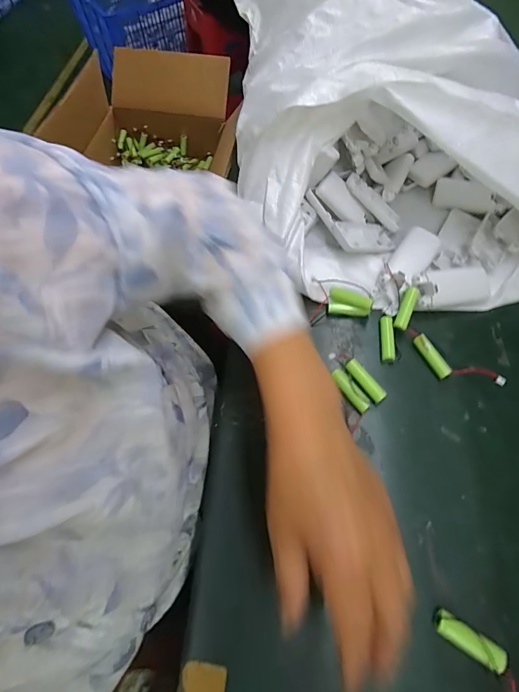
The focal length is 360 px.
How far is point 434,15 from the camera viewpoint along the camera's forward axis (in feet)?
1.373

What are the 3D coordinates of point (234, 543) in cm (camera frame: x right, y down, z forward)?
(-1.8, 16.4, 37.2)

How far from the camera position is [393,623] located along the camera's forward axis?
0.805 ft

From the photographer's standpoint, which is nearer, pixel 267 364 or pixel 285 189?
pixel 267 364

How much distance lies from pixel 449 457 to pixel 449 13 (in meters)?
0.600

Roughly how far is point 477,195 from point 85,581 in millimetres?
550

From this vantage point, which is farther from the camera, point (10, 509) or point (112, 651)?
point (112, 651)

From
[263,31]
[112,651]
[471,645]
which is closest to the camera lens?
[112,651]

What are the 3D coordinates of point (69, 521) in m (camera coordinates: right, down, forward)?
(-0.091, 0.080, 0.211)

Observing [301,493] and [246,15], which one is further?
[246,15]

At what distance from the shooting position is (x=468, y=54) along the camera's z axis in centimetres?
37.3

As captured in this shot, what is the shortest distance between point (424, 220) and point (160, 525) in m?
0.458

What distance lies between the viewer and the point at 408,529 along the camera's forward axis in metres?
0.354

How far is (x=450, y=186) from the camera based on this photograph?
45.8 centimetres

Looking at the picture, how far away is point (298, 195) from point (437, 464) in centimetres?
31.6

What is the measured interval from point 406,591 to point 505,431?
0.205 metres

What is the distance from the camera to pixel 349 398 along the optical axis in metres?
0.389

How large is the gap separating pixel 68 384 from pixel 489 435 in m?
0.375

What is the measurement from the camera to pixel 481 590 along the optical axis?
1.111ft

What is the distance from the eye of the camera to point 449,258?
17.05 inches

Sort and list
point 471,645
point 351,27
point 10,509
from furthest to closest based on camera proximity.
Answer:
point 351,27
point 471,645
point 10,509

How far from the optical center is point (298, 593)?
25.2 cm

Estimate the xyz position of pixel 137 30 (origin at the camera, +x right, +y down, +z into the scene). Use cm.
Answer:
(-54.4, -141.4, 139.9)
